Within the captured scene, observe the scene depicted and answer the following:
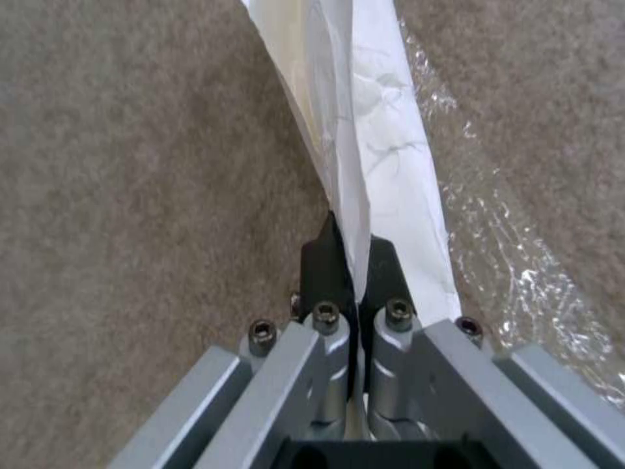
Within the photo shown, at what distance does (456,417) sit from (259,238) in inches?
4.51

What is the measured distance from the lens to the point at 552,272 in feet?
0.458

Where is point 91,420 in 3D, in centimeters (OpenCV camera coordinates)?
(-10.2, 6.3, 14.6)

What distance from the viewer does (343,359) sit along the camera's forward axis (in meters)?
0.091

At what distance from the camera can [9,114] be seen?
20.5cm

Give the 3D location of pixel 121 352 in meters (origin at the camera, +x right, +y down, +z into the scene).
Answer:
(-0.093, 0.042, 0.153)

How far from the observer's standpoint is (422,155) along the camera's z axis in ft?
0.499

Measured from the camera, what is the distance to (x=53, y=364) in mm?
155

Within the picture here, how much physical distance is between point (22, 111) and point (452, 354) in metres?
0.269

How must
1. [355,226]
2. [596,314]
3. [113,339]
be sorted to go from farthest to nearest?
1. [113,339]
2. [596,314]
3. [355,226]

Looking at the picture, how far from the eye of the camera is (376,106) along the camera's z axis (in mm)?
151

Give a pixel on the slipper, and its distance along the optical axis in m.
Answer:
[372,131], 0.150 m

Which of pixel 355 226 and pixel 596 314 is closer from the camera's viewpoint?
pixel 355 226

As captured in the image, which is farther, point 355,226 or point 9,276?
point 9,276

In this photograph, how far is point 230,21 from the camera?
207 millimetres

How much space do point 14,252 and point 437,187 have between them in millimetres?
229

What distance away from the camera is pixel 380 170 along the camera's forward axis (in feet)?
0.493

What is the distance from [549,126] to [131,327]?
0.221 meters
